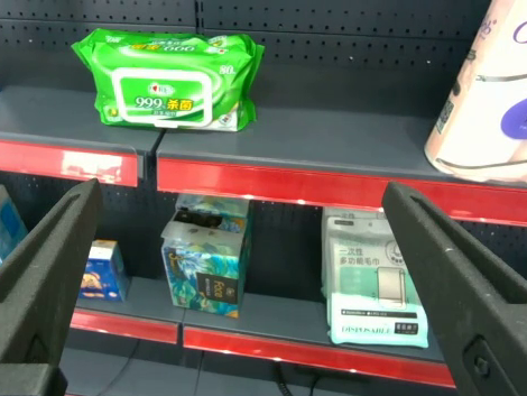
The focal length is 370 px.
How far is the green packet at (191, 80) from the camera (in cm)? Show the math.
Actual size ≈ 18.3 cm
Edge pixels: (94, 77), (251, 83)
Size in pixels = √((251 − 94)² + (83 − 77)²) = 157 px
Depth = focal length × actual size / size in pixels = 370 × 18.3 / 157 = 43.1 cm
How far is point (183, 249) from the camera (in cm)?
59.7
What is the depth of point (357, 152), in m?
0.44
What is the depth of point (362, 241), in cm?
70.5
